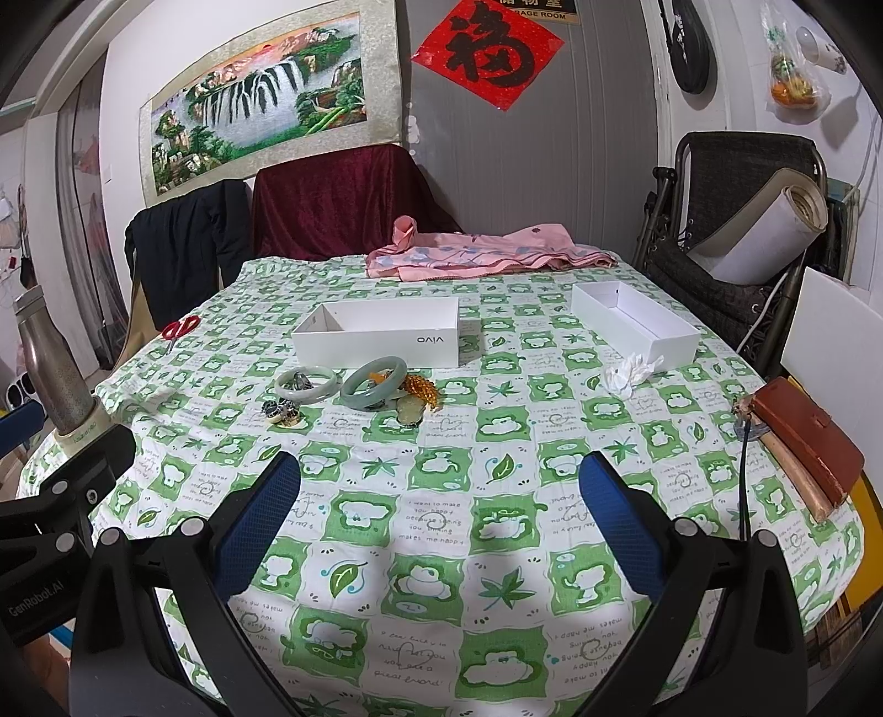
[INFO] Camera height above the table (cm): 19.0
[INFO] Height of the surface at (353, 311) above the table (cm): 2.7
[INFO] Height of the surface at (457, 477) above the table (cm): 0.0
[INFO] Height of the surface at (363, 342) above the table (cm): 2.9
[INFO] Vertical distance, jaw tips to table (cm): 9.1
